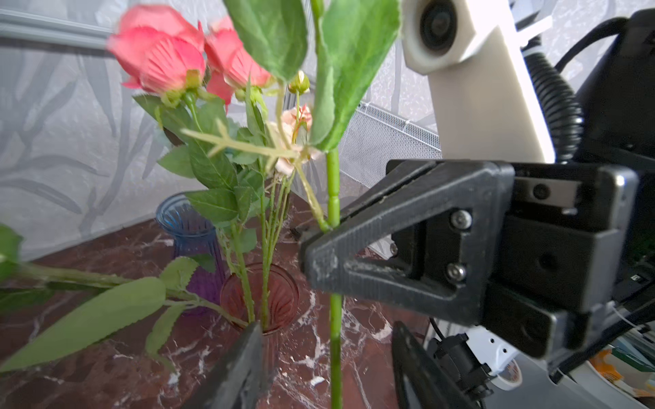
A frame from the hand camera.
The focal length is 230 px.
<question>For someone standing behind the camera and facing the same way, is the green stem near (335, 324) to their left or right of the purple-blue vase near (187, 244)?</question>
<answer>Right</answer>
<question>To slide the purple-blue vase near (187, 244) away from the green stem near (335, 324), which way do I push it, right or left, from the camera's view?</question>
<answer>Left</answer>
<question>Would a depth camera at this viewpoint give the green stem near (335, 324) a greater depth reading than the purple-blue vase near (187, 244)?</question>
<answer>No</answer>
